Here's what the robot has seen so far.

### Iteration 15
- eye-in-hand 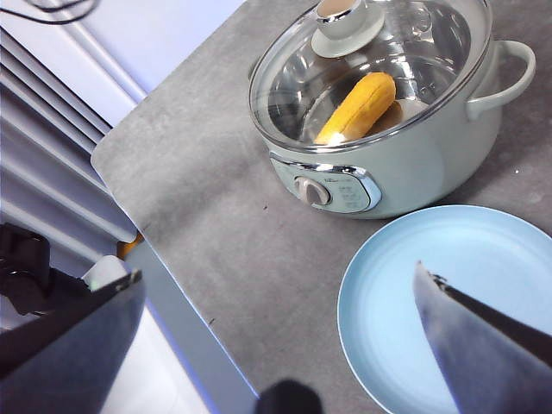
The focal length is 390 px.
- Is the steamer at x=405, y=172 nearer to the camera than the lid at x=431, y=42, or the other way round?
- The closer one is the steamer.

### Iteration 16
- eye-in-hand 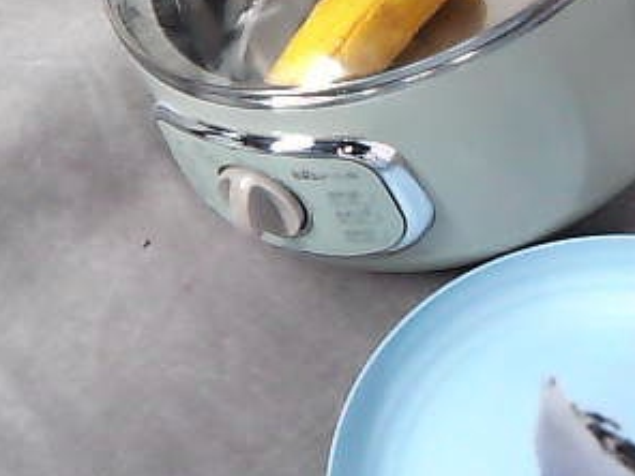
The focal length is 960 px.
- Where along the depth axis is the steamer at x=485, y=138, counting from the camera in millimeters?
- Roughly 351 millimetres.
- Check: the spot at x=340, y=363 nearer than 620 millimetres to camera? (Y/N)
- Y
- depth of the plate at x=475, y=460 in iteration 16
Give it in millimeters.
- It's roughly 385 millimetres from the lens.

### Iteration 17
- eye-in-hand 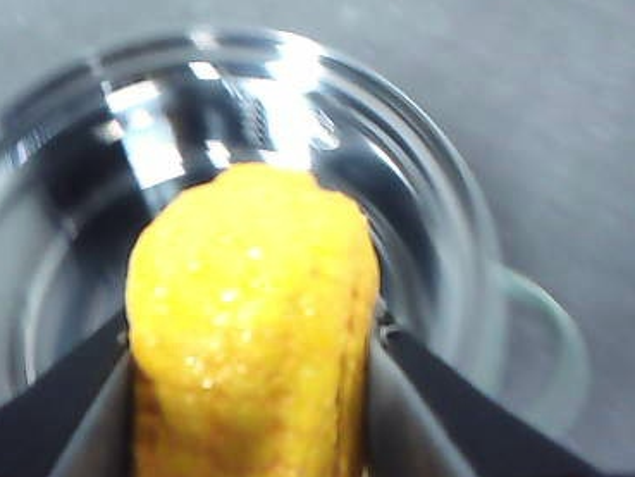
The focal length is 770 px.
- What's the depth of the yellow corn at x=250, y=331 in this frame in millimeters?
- About 99 millimetres from the camera.
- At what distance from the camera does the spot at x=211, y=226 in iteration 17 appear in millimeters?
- Estimated at 110 millimetres.
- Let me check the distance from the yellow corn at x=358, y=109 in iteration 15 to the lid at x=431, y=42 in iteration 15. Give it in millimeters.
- Looks like 115 millimetres.

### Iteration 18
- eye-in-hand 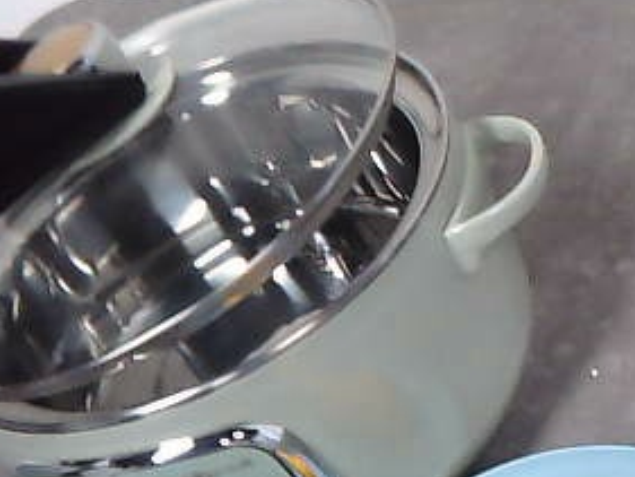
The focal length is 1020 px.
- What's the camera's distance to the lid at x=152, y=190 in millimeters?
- Around 532 millimetres.
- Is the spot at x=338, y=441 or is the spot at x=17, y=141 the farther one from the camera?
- The spot at x=17, y=141 is the more distant one.
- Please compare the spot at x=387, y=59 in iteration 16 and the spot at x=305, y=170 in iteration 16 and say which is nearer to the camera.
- Should be the spot at x=305, y=170 in iteration 16.
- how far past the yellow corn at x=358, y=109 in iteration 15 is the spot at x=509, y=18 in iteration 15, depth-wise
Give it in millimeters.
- It's 88 millimetres farther away.

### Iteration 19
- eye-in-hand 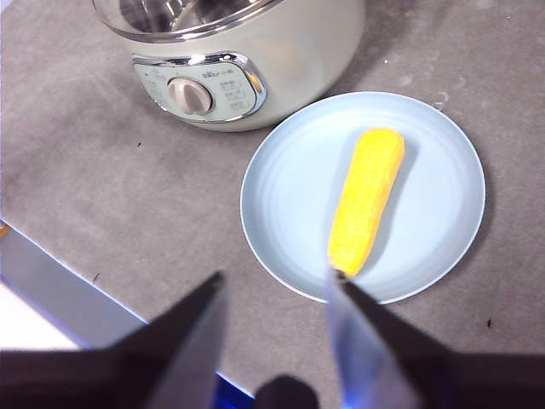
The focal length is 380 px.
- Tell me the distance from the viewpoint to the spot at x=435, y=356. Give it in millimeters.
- The spot at x=435, y=356 sits about 64 millimetres away.
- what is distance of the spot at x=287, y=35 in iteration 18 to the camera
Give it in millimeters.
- About 517 millimetres.
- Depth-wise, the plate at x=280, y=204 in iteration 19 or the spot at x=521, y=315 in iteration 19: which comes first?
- Going with the spot at x=521, y=315 in iteration 19.
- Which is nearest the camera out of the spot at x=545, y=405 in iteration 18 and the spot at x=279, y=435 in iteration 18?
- Closer: the spot at x=279, y=435 in iteration 18
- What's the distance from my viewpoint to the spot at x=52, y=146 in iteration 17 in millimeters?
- Somewhere near 343 millimetres.
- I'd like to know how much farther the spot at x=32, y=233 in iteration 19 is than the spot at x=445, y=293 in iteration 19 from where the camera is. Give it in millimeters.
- Looks like 142 millimetres.
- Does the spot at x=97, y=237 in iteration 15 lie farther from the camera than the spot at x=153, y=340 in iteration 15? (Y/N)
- Y
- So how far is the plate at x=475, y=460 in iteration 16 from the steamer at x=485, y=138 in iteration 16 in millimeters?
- Looks like 126 millimetres.
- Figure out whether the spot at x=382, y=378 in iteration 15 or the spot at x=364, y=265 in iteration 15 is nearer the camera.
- Should be the spot at x=382, y=378 in iteration 15.
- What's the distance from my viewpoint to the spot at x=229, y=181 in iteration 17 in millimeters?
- 119 millimetres, roughly.
